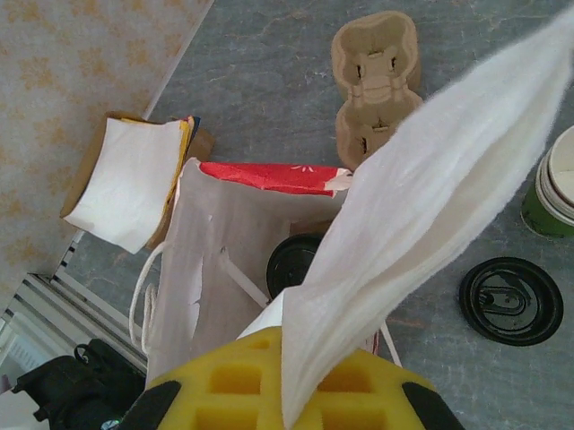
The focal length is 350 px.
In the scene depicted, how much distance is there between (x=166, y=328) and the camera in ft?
0.811

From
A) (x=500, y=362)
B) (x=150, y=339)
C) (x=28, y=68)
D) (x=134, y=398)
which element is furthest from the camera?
(x=28, y=68)

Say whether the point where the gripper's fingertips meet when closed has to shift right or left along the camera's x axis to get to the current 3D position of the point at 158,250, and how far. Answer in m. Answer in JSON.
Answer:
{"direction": "left", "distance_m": 0.094}

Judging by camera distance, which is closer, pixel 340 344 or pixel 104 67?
pixel 340 344

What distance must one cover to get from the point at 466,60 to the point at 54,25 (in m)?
0.629

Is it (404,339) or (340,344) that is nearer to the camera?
(340,344)

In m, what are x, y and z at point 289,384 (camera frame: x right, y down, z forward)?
(0.000, 0.030, 0.061)

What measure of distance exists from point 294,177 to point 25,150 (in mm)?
548

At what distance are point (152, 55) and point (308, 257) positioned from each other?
602 mm

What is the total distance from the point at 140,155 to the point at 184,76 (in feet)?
0.612

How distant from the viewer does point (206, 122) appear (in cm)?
61.3

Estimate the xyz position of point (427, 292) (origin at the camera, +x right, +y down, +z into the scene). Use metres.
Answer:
(0.167, 0.098, 0.426)

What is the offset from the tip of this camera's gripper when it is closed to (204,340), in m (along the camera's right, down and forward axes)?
(-0.072, 0.072, 0.197)

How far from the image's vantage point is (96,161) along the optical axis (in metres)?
0.624

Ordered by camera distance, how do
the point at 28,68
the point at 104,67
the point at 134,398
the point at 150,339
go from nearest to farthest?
1. the point at 150,339
2. the point at 134,398
3. the point at 28,68
4. the point at 104,67

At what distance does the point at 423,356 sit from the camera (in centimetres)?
40.8

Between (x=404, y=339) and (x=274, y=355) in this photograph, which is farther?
(x=404, y=339)

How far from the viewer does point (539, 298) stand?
0.360 m

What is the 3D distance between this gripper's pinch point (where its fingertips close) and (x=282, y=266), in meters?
0.255

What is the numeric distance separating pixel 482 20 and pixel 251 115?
0.371 meters

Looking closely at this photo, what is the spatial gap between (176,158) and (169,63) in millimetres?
342

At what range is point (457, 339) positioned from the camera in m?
0.402

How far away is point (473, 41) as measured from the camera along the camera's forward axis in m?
0.498

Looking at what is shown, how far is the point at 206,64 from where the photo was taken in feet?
2.141

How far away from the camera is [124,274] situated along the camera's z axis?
1.898ft

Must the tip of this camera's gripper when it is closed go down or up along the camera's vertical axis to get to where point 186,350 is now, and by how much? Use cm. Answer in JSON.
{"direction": "down", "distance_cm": 7.1}

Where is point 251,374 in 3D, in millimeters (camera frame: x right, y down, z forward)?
(-8, 33, 71)
